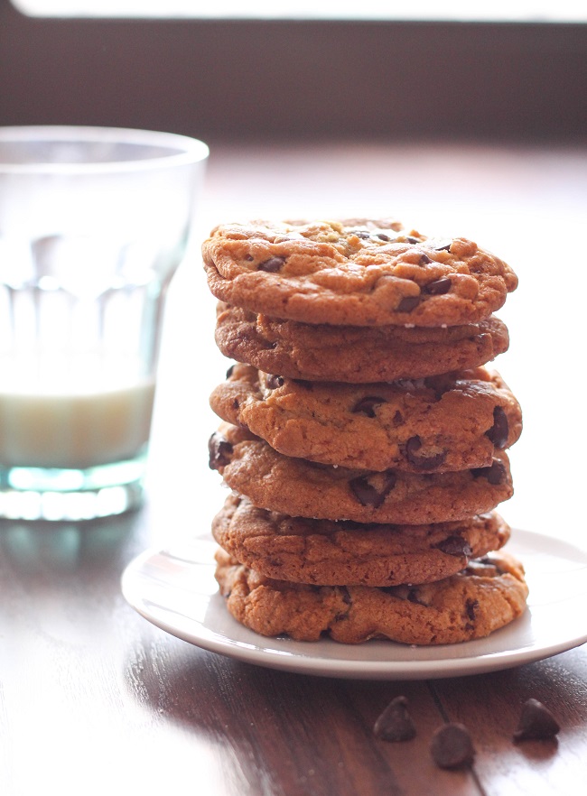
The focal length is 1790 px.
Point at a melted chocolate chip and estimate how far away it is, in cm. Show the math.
Pixel: (372, 490)
Opposite edges: (353, 494), (395, 483)
Size in pixels = √((395 - 353)² + (494 - 483)²) = 43 px
True size ≈ 1.0 cm
Depth = focal length · true size / size in pixels = 1790 · 1.0 / 43 = 41.6 cm
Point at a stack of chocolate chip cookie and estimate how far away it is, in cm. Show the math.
Pixel: (362, 432)
Opposite edges: (337, 223), (387, 638)
Size in pixels = √((387 - 337)² + (638 - 223)²) = 418 px
True size ≈ 10.0 cm
Depth = focal length · true size / size in pixels = 1790 · 10.0 / 418 = 42.8 cm
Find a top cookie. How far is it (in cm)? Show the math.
Pixel: (354, 273)
Opposite edges: (205, 260), (517, 284)
Size in pixels = √((517 - 205)² + (284 - 260)²) = 313 px
True size ≈ 7.3 cm
Depth = focal length · true size / size in pixels = 1790 · 7.3 / 313 = 41.7 cm
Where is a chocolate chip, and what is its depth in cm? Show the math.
Pixel: (395, 722)
Opposite edges: (389, 740), (404, 697)
Size in pixels = √((404 - 389)² + (740 - 697)²) = 46 px
True size ≈ 1.0 cm
Depth = focal length · true size / size in pixels = 1790 · 1.0 / 46 = 38.9 cm
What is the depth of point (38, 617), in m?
0.474
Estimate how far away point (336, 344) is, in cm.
41.6
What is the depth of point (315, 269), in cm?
41.5
